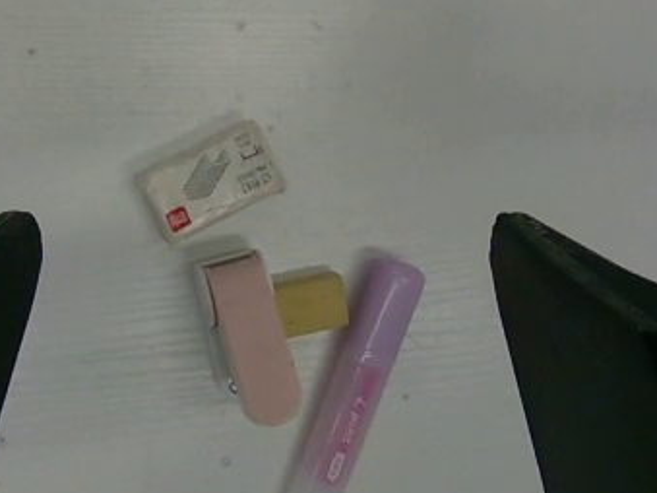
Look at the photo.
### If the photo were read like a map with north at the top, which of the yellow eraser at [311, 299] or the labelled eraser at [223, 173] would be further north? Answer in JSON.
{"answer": "the labelled eraser"}

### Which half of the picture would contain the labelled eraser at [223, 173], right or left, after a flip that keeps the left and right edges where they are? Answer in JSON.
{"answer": "left"}

